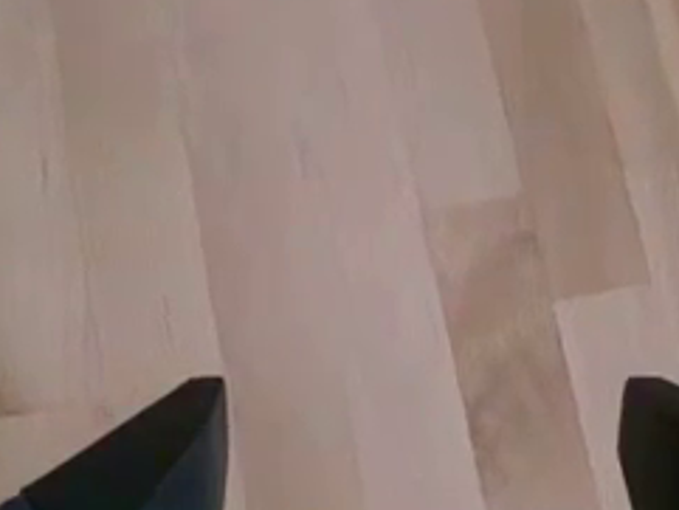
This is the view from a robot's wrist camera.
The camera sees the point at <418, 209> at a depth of 0.39 m.
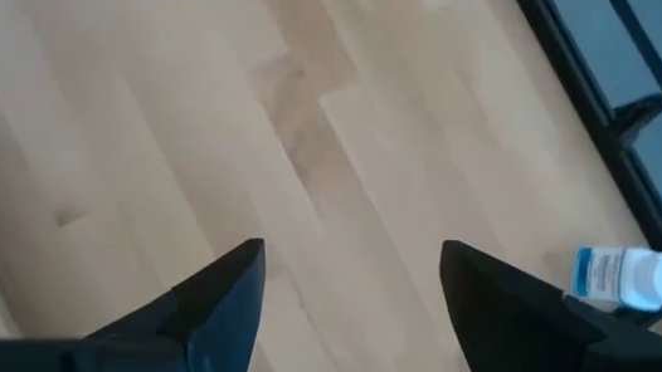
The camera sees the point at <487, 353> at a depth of 0.08 m.
